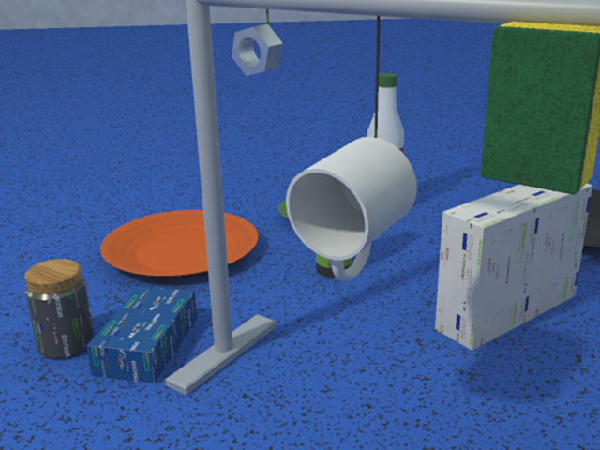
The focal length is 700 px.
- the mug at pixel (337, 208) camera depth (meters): 0.615
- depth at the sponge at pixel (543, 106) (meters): 0.462
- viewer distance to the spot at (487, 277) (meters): 0.775
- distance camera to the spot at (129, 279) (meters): 0.982
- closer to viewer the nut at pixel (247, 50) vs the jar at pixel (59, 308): nut
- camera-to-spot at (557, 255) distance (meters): 0.853
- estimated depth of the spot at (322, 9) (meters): 0.566
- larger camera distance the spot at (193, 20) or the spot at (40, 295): spot at (40, 295)
